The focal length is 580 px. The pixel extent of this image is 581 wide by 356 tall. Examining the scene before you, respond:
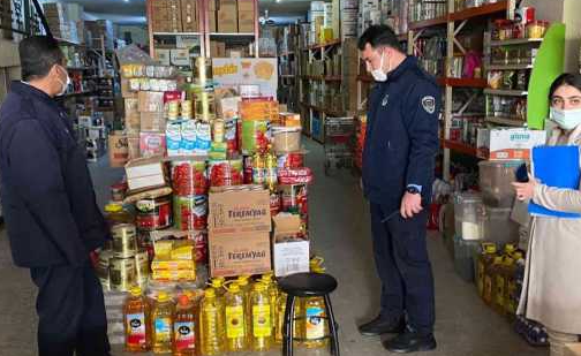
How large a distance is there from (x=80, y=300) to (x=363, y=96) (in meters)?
6.92

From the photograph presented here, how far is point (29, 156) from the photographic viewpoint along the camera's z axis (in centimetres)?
244

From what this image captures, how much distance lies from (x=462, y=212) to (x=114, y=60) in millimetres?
11630

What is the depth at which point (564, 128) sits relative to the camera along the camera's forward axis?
2.43 m

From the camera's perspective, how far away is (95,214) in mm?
2805

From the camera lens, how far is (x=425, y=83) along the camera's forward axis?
2.99 meters

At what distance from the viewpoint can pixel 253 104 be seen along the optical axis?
4.08m

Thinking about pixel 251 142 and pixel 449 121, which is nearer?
pixel 251 142

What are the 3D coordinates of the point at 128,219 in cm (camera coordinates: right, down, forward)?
(-105, 27, 384)

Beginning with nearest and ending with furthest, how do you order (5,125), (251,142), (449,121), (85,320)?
1. (5,125)
2. (85,320)
3. (251,142)
4. (449,121)

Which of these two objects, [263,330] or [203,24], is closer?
[263,330]

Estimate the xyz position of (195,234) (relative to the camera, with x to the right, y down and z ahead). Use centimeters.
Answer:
(-61, 36, 376)

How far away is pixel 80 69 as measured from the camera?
11057mm

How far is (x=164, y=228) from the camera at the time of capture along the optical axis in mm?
3768

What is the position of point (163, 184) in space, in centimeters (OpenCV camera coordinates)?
(-81, 4, 376)

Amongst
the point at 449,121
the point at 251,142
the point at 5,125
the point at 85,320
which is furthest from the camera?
the point at 449,121

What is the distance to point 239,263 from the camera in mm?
3520

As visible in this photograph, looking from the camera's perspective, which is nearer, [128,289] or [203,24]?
[128,289]

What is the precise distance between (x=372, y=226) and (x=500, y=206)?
136 centimetres

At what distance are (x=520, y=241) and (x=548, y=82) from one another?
3.83 ft

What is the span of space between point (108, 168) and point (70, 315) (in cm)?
723

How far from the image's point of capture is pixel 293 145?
160 inches

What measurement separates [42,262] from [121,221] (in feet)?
4.24
